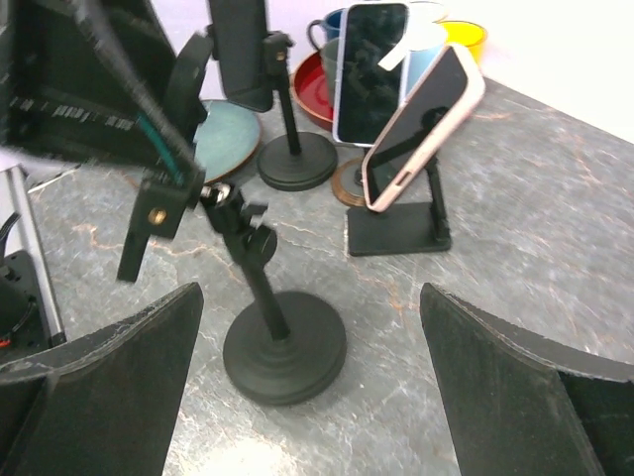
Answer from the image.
Q1. Check: the stand at x=410, y=228 lies to the left of the end effector? Reply YES or NO.
A1. NO.

Q2. Check: the dark phone at x=241, y=29 lies to the left of the end effector? Reply YES or NO.
A2. YES.

Q3. Give the along-axis distance from the fingertip plane to the stand at x=410, y=228.
A3. About 213 mm.

Q4. What is the projected distance from the fingertips to the dark phone at x=241, y=29 along the approach direction?
A4. About 317 mm.

